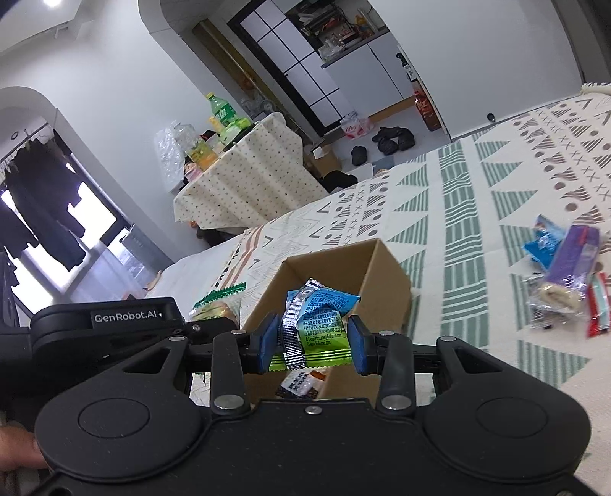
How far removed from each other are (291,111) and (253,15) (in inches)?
52.51

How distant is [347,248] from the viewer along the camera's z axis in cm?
31.5

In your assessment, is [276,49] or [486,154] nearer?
[486,154]

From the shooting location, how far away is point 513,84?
0.98 meters

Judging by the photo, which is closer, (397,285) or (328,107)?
(397,285)

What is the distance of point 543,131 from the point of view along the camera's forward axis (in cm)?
34.1

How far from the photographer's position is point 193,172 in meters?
1.12

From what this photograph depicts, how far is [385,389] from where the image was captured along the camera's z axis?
62 mm

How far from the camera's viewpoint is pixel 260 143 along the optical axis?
93.3 centimetres

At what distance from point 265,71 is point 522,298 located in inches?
137.19

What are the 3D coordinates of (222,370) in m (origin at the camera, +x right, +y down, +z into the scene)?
(-0.024, 0.032, 0.069)

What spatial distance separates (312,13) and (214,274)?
2.84 metres

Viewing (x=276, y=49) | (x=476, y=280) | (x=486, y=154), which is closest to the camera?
(x=476, y=280)

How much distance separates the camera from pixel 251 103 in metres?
2.90

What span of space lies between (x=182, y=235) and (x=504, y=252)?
180.4 cm

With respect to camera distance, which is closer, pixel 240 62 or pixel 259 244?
pixel 259 244

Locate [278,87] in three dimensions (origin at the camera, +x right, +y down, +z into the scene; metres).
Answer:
(-0.404, -1.939, 2.953)

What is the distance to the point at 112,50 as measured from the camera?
120.0 centimetres

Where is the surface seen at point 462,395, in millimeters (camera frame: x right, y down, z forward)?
(35, 34, 54)

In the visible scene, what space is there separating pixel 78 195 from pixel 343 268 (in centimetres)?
244.4

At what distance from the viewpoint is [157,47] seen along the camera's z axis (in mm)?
1281

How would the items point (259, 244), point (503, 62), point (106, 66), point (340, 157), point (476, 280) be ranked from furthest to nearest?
point (340, 157) > point (106, 66) > point (503, 62) > point (259, 244) > point (476, 280)

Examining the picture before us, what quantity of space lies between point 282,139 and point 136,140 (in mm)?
1185
